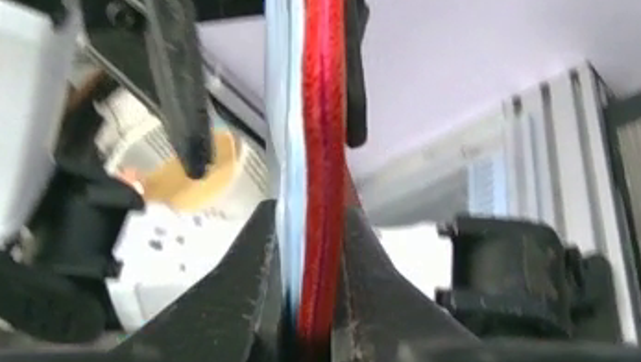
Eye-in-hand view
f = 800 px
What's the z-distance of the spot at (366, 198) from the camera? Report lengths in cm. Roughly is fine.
I'd estimate 84 cm.

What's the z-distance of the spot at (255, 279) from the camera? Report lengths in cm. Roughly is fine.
I'd estimate 10 cm.

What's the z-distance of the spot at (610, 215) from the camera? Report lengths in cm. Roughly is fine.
I'd estimate 60 cm.

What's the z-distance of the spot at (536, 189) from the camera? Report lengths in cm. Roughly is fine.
I'd estimate 67 cm.

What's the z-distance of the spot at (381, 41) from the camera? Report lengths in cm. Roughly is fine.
I'd estimate 73 cm.

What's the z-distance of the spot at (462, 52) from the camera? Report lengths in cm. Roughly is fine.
I'd estimate 73 cm.

